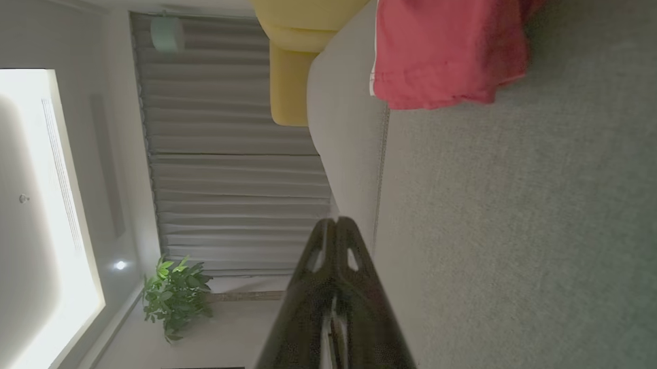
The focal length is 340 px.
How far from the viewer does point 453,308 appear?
0.213 meters

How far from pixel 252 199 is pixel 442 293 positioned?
3.843m

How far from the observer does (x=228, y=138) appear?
3715 mm

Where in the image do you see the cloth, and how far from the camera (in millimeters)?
(447, 32), 150 millimeters

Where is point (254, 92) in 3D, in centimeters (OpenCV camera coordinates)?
(-79.0, -97.3, 362.3)

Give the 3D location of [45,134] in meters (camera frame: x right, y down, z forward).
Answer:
(-2.073, -0.365, 2.444)

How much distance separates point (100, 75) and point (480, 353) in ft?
12.703

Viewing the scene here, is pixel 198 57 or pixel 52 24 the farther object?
pixel 198 57

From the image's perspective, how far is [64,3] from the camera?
2598 mm

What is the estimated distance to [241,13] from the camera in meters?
3.134

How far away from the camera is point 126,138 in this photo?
345.5 cm

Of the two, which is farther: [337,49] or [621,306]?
[337,49]

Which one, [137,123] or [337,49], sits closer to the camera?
[337,49]

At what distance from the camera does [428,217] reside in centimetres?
25.5

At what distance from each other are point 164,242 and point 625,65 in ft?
14.599

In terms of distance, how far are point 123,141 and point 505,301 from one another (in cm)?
398.8

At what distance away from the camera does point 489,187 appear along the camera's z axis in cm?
18.4

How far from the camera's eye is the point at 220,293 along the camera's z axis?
3.661 m
